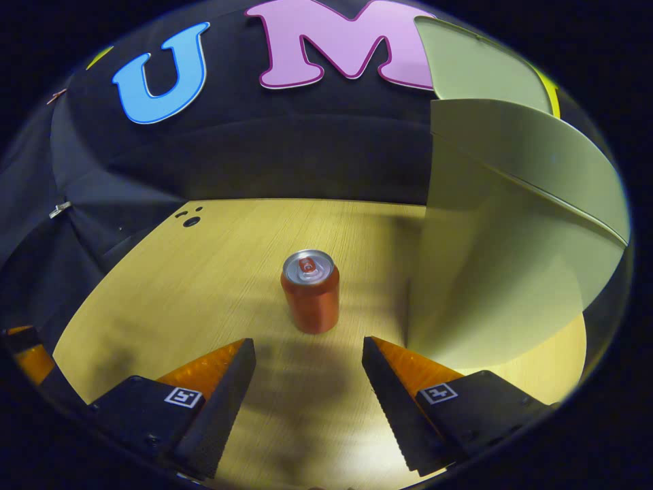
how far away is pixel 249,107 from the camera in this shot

I'd say 33.2 centimetres.

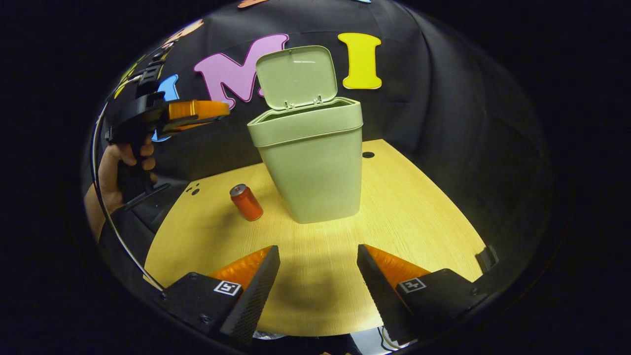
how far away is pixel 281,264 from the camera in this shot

I'd say 31.0 centimetres.

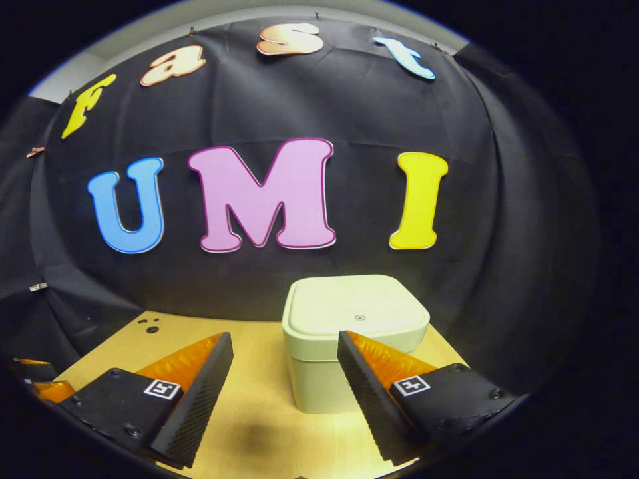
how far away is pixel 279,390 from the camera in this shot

I'd say 37.2 centimetres.

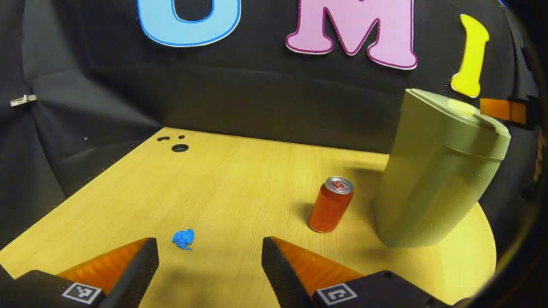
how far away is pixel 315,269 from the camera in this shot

I'd say 11.1 centimetres.

